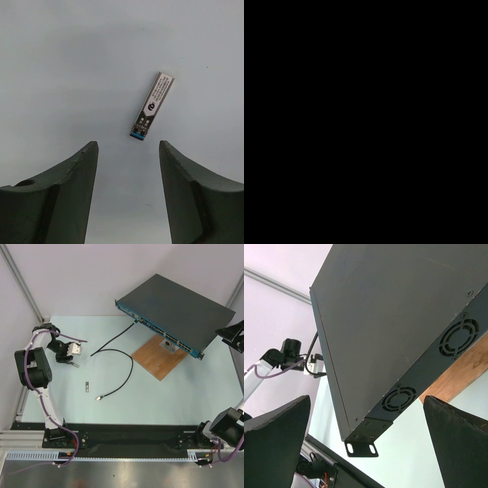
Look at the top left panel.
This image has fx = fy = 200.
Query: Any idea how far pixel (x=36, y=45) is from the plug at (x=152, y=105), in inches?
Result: 4.1 inches
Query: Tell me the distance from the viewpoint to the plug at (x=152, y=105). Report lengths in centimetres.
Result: 16.0 centimetres
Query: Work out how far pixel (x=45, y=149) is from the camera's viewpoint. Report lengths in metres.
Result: 0.195 metres
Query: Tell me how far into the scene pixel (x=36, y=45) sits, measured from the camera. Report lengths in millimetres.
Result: 159 millimetres
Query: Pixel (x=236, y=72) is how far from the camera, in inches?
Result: 5.6 inches
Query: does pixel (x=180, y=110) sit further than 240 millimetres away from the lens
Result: Nope
